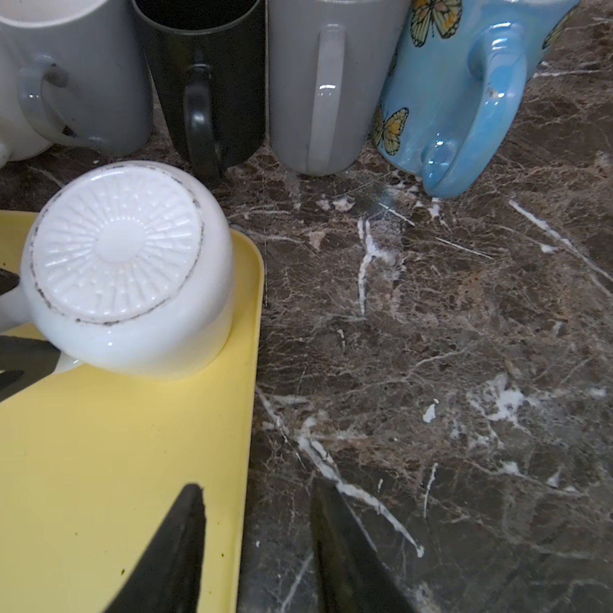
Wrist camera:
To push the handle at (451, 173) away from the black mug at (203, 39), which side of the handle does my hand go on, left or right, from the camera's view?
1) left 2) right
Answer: 1) left
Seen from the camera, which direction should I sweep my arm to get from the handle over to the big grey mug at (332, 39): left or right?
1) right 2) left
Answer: 2) left
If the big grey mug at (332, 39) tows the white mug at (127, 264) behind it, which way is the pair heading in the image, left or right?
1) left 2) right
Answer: 2) right
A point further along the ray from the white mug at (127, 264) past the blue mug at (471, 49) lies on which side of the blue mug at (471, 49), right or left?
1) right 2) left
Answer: 1) right
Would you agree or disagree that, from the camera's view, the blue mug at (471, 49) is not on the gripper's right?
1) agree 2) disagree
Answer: 2) disagree
